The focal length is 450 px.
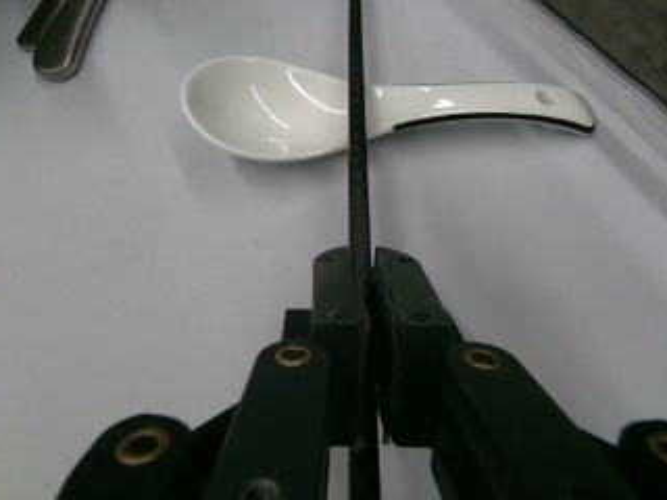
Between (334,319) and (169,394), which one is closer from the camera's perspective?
(334,319)

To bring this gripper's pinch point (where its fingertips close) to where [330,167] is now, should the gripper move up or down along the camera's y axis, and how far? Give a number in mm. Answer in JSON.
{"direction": "up", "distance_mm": 34}

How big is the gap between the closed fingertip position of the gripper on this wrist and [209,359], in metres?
0.048

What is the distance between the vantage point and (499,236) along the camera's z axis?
139 millimetres

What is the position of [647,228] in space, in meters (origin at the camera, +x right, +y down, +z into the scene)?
(0.094, -0.007, 0.138)

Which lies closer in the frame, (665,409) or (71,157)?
(665,409)

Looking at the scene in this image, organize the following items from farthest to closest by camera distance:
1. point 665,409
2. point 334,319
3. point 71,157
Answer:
point 71,157 → point 665,409 → point 334,319

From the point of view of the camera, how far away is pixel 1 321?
0.133 metres

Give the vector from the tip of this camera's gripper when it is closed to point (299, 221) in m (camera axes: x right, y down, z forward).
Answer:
(-0.016, -0.016, 0.032)

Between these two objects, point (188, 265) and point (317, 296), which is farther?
point (188, 265)

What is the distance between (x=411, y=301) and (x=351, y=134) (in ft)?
0.214

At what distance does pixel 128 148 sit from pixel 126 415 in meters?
0.093

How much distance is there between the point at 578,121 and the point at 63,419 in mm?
179

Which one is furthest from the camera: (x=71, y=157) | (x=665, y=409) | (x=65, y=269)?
(x=71, y=157)

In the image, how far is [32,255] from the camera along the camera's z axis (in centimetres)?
14.2

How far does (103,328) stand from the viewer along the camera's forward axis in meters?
0.131

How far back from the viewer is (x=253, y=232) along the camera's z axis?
0.470 feet

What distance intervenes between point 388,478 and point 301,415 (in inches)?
1.92

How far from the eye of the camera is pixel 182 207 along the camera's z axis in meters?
0.149

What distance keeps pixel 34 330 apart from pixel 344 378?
0.108 m

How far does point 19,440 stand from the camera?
0.117 metres

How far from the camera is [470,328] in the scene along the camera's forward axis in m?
0.127

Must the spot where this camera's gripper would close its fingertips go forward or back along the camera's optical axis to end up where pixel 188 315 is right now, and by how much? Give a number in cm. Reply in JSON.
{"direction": "forward", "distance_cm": 1.9}

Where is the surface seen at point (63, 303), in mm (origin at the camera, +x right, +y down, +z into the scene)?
(-82, 16, 135)

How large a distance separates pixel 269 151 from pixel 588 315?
0.105 m

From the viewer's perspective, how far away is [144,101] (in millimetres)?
171

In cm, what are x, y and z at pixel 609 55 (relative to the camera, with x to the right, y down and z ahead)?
(9.9, -7.0, 16.6)
